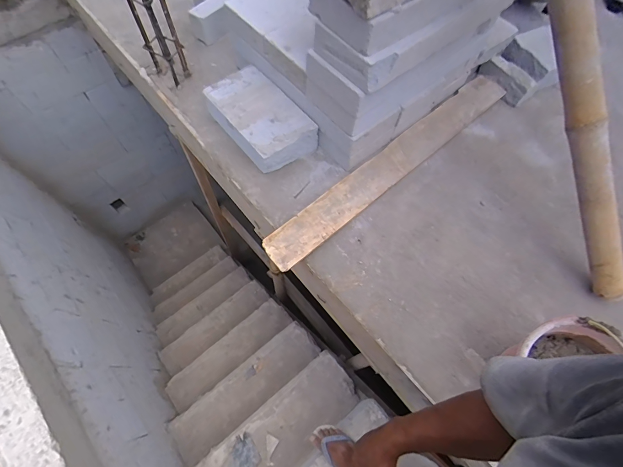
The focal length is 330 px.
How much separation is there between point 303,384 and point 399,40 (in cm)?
133.3

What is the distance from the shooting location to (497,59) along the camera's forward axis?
51.77 inches

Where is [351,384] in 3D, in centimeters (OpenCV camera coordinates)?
(18.0, 68.0, 146.8)

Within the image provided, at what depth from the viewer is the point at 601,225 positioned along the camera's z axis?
0.790m

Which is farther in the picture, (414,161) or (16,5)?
(16,5)

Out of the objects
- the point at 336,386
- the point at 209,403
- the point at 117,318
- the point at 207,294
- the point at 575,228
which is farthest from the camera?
the point at 207,294

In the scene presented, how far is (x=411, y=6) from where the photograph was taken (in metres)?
0.703

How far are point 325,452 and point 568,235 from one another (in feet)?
3.427

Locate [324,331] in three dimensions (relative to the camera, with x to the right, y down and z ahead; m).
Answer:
(0.088, 0.688, 2.272)

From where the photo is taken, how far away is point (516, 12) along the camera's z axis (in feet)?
5.381

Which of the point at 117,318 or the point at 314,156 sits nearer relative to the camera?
the point at 314,156

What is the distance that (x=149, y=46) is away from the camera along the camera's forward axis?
3.721 feet

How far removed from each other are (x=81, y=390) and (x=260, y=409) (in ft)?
2.209

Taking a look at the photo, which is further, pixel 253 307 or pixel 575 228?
pixel 253 307

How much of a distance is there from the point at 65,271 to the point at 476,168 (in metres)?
1.981

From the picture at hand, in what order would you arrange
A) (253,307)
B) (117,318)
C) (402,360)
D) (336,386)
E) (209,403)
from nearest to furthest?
(402,360), (336,386), (209,403), (117,318), (253,307)

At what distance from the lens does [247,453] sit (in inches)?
51.80

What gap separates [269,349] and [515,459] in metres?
1.583

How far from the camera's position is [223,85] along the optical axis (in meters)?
1.068

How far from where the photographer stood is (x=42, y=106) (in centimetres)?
207.3

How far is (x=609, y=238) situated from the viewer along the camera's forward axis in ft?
2.619

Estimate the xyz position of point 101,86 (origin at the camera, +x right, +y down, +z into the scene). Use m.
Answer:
(-1.428, -1.004, 2.216)

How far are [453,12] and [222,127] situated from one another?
28.82 inches
